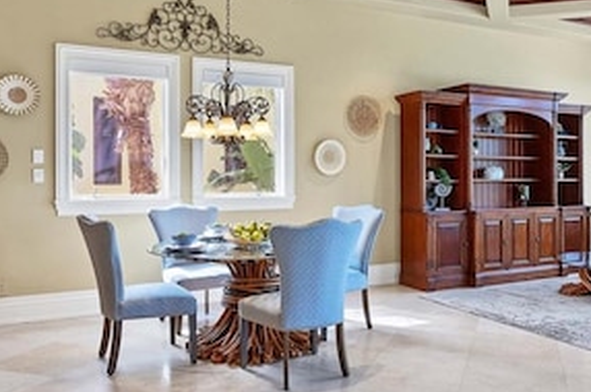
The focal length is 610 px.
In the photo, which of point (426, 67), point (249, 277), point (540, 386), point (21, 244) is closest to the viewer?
point (540, 386)

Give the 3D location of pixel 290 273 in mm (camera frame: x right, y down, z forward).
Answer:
(-12, 437, 3582)

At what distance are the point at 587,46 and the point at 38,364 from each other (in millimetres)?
7486

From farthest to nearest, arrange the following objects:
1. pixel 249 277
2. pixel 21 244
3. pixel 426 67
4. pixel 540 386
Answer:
pixel 426 67, pixel 21 244, pixel 249 277, pixel 540 386

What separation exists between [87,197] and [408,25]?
3.83 meters

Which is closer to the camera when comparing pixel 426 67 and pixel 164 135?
pixel 164 135

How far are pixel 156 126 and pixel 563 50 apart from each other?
545 centimetres

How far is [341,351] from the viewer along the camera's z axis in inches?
147

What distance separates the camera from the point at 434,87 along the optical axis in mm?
6911

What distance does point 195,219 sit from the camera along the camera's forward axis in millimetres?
5295

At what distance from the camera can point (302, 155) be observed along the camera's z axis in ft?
20.5

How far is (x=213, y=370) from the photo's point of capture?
4.02m

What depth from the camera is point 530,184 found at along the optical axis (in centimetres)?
735

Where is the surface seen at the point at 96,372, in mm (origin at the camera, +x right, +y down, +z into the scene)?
(-1208, 1077, 4025)

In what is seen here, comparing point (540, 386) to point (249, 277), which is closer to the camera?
point (540, 386)

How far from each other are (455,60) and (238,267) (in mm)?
4221

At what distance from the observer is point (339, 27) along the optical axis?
20.9ft

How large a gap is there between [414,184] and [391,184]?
0.29 meters

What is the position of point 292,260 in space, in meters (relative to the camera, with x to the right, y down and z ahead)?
(0.00, 0.36, 3.56)

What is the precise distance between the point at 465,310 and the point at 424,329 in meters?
0.75

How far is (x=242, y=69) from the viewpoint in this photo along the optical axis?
5.92 metres

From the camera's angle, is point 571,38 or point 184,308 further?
point 571,38

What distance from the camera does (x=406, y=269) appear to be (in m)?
6.68
